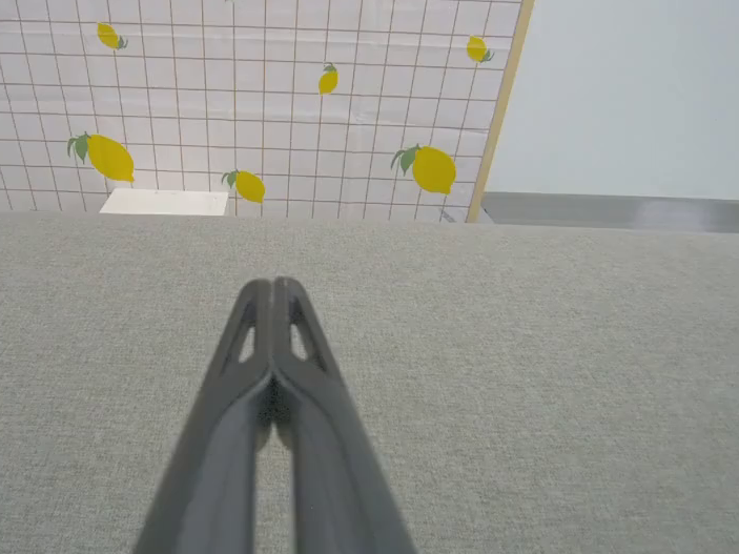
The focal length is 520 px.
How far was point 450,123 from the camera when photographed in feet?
3.109

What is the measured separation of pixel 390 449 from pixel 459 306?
0.134 metres

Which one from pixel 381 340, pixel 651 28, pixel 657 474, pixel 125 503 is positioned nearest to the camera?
pixel 125 503

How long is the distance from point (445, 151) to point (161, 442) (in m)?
0.833

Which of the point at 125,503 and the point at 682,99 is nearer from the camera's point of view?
the point at 125,503

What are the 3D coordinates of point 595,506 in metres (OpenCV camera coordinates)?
(0.099, 0.102, 0.257)

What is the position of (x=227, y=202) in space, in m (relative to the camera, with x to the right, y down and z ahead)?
(-0.269, -0.144, 0.960)

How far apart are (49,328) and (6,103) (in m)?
0.741

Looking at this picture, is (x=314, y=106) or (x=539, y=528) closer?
(x=539, y=528)

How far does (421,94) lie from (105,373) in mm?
772

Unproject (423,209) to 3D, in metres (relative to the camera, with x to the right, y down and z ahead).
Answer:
(0.099, -0.131, 1.041)

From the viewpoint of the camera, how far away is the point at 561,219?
1.319 m

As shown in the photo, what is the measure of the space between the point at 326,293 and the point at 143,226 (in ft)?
0.567

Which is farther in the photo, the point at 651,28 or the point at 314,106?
the point at 651,28

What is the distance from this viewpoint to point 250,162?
93.0 centimetres

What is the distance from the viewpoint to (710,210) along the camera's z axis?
1.365 meters

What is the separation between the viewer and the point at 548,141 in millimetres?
1194

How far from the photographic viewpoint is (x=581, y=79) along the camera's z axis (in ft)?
3.685

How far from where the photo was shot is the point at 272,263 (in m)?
0.385

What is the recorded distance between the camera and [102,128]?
2.772 ft

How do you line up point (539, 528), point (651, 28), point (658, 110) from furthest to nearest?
point (658, 110) → point (651, 28) → point (539, 528)

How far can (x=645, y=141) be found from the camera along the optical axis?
1229 millimetres

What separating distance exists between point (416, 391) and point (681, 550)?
12.7 centimetres
